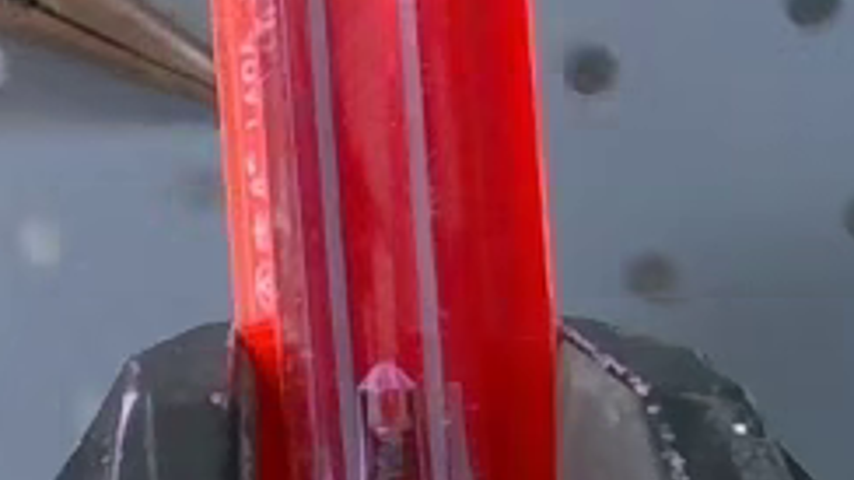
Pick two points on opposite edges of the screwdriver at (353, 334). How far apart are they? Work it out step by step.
Real span ≈ 2.2 cm
Edge pixels: (242, 343), (553, 319)
Span in pixels = √((553 - 242)² + (343 - 319)²) = 312 px
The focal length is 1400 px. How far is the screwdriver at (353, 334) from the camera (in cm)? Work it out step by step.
Distance from the camera = focal length × real span / span in pixels = 1400 × 2.2 / 312 = 9.9 cm
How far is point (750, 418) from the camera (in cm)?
8.3
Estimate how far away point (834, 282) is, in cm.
17.0
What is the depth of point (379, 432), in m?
0.098
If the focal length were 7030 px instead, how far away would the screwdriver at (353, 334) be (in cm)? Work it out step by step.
Distance from the camera = focal length × real span / span in pixels = 7030 × 2.2 / 312 = 49.6 cm
